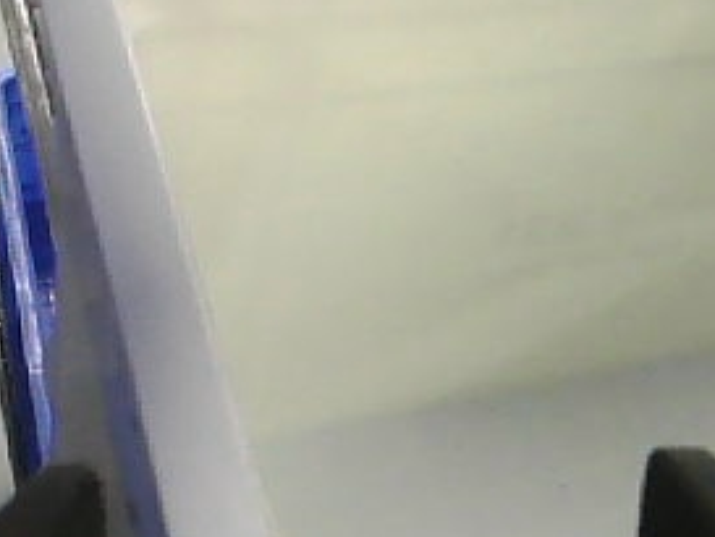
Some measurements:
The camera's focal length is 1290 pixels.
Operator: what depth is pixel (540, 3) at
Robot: 30.4 cm or so.
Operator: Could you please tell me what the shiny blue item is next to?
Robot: A pale grey raised edge
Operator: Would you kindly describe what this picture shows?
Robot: It shows a blurry close view of an empty-looking pale surface bordered by a light grey raised edge, with a shiny blue item on the left and dark gripper tips in the bottom corners.
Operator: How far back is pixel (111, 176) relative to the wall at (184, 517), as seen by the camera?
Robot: Approximately 4.0 cm.
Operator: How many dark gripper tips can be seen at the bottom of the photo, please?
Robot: There are two dark gripper tips.
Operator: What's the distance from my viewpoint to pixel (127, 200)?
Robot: Roughly 21.5 cm from the viewpoint.
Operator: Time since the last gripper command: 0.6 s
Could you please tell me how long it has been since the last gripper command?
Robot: It has been 0.6 s since the last gripper command.
